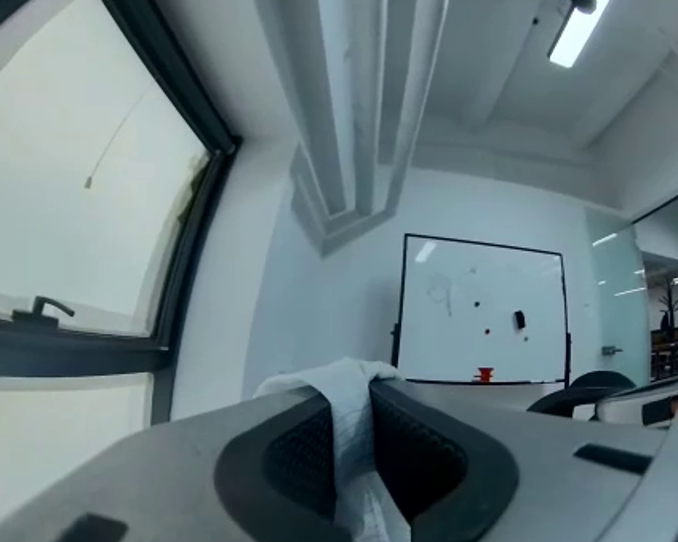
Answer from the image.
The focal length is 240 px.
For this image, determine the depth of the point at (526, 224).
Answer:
approx. 1706 millimeters
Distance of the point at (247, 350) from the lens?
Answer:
approx. 695 millimeters
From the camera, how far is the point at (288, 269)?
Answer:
approx. 1135 millimeters
